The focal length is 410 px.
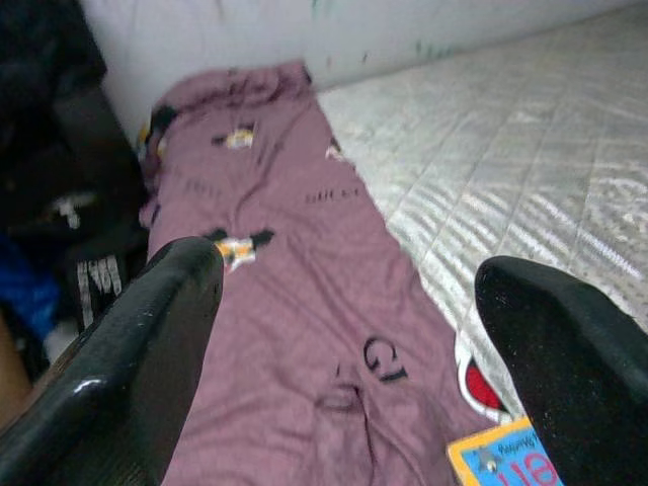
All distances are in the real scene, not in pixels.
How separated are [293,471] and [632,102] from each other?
3.277ft

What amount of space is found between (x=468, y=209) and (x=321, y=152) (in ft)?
1.183

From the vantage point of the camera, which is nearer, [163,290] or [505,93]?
[163,290]

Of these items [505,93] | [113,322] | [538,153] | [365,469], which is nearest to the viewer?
[113,322]

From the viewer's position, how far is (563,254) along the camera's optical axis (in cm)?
57.1

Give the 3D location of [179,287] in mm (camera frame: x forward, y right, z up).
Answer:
(75, -27, -8)

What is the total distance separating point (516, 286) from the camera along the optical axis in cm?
8.3

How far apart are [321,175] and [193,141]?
44.3 cm

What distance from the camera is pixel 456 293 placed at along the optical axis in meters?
0.553

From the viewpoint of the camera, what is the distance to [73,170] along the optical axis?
93.2cm

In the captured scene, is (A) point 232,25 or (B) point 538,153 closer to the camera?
(B) point 538,153

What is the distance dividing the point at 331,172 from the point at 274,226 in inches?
7.17

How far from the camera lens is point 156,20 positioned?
112.0 cm

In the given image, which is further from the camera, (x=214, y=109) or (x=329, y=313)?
(x=214, y=109)

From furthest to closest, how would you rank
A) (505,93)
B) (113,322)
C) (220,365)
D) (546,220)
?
(505,93) → (546,220) → (220,365) → (113,322)

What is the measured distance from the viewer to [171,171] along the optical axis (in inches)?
38.42

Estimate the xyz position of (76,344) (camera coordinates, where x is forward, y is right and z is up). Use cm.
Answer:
(6.2, -3.7, -1.6)

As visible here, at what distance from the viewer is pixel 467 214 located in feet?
2.243

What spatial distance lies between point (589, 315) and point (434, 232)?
2.002 feet

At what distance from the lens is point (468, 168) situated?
2.604 feet

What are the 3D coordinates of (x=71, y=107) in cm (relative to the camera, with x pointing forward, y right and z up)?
(92.9, -57.5, 30.3)

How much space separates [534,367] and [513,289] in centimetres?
1.6

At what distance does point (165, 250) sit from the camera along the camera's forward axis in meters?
0.092
